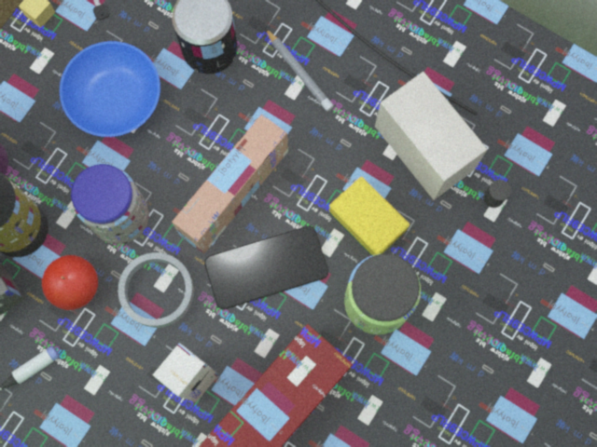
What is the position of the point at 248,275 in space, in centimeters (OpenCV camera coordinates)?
(-6.3, 6.5, 126.1)

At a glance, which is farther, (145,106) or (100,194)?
(145,106)

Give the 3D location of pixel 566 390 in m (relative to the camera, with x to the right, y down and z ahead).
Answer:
(0.331, 0.206, 1.238)

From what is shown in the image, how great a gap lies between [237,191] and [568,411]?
0.487 metres

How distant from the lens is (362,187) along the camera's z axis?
1.255 m

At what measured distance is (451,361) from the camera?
1.246m

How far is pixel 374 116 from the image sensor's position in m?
1.313

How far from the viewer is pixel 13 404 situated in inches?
48.68

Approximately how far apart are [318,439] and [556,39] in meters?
0.610

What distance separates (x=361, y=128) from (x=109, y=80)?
0.337 m

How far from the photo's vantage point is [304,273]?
126.1 centimetres

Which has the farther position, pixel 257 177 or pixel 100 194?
pixel 257 177

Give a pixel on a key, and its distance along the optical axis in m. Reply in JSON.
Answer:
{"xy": [100, 10], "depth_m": 1.342}

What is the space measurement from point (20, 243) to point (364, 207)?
42.2cm

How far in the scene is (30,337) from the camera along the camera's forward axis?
4.114 feet

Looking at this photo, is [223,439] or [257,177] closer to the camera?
[223,439]

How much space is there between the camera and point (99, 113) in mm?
1311

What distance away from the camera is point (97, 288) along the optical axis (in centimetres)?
126.7

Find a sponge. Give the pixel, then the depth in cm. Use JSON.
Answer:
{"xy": [368, 217], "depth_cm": 124.7}
